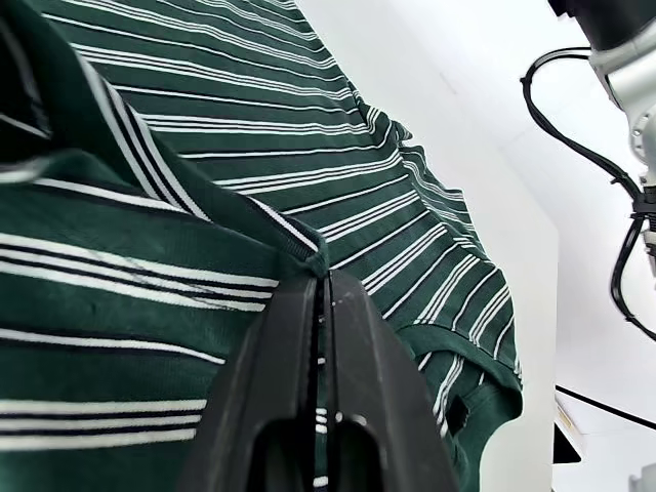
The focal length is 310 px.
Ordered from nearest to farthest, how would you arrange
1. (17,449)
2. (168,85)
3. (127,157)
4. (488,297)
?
(17,449), (127,157), (168,85), (488,297)

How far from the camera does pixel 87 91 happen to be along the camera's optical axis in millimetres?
80

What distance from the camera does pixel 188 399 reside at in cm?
7.3

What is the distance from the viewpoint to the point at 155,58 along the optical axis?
135 millimetres

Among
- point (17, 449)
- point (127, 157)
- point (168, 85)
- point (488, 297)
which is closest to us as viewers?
point (17, 449)

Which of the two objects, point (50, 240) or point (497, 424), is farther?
point (497, 424)

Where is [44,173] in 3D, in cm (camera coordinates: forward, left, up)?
(7.2, 6.7, 2.1)

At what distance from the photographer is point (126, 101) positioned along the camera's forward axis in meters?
0.113

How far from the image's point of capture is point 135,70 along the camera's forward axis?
125 millimetres

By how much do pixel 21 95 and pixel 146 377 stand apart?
0.246ft

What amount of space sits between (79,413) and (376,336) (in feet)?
0.201

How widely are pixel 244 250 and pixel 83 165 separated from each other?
44 mm

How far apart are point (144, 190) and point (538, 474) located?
0.282m

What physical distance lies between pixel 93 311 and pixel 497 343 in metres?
0.212

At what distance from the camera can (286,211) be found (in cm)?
14.2

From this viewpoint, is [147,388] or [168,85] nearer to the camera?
[147,388]

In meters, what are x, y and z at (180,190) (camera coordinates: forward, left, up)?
(0.091, 0.044, 0.021)

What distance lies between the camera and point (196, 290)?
8.7 centimetres

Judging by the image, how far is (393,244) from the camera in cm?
17.8

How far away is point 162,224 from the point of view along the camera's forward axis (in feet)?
0.276

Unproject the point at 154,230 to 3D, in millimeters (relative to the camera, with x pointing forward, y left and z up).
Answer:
(83, 47, 9)

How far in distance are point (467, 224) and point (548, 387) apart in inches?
6.72

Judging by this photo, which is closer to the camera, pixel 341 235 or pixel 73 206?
pixel 73 206
